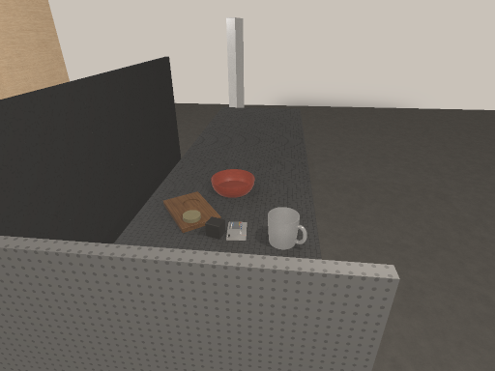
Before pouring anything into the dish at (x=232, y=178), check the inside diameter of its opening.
145 mm.
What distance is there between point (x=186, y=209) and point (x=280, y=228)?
327 mm.
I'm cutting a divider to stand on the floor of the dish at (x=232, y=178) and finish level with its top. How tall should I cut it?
40 mm.
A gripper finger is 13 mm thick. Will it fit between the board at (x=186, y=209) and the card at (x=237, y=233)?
Yes.
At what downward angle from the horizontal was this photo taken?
28 degrees.
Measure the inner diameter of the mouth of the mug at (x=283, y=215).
76 mm.
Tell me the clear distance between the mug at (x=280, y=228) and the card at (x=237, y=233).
61 mm.
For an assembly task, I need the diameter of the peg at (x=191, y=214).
52 mm.
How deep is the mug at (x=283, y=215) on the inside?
74 mm.
